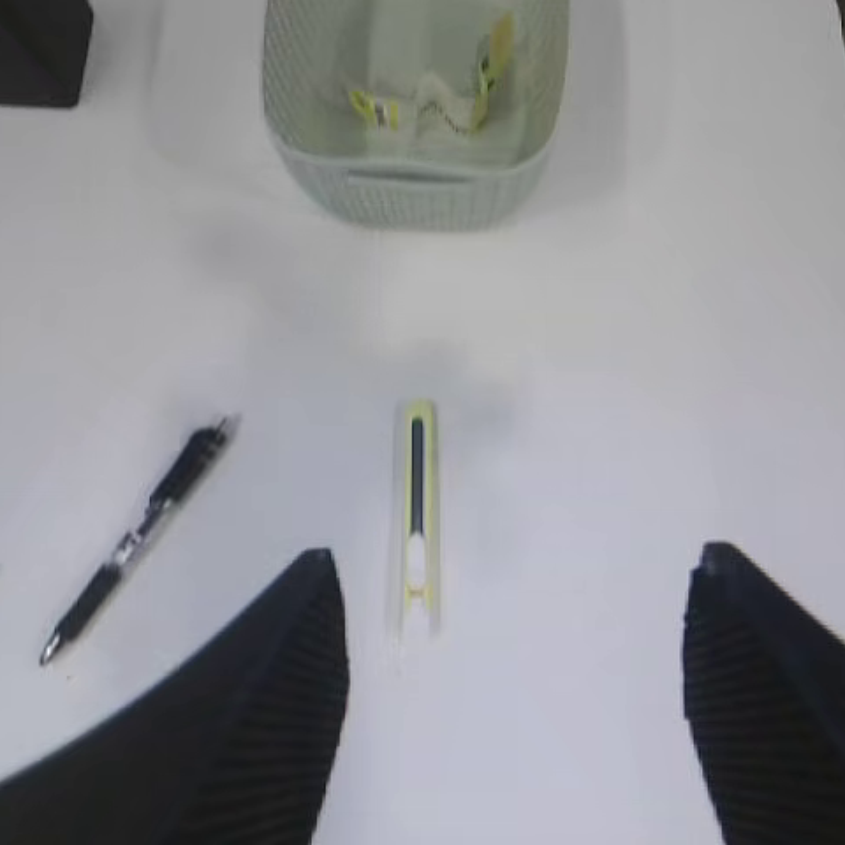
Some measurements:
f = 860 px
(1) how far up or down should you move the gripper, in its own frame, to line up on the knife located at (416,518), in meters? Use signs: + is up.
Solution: -0.172
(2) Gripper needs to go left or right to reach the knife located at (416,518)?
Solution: left
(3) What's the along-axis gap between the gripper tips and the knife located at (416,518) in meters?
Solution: 0.279
